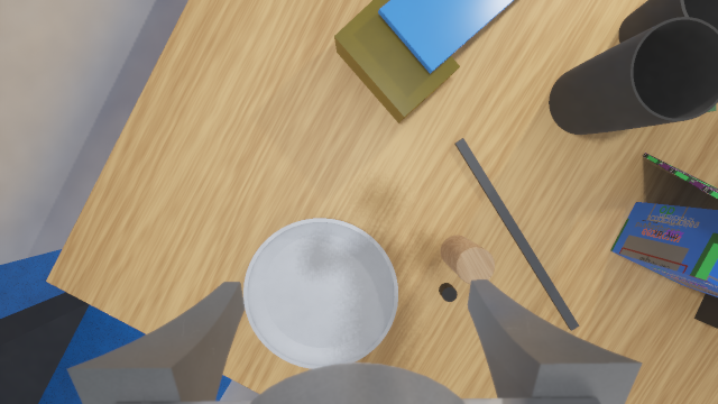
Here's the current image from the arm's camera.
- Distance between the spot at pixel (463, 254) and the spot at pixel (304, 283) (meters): 0.184
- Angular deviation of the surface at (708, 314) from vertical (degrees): 0
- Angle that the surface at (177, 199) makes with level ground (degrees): 0
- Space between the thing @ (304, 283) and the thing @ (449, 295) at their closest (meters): 0.049
